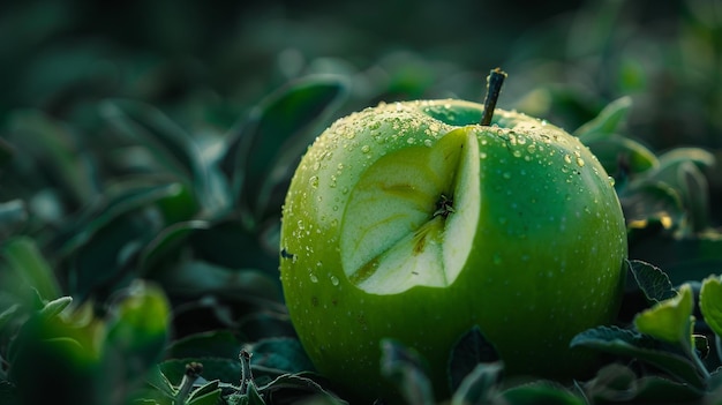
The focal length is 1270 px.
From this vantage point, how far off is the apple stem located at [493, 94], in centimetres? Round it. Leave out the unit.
28
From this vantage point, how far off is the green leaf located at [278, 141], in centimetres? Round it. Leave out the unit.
37
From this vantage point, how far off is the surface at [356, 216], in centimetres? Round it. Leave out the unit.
26
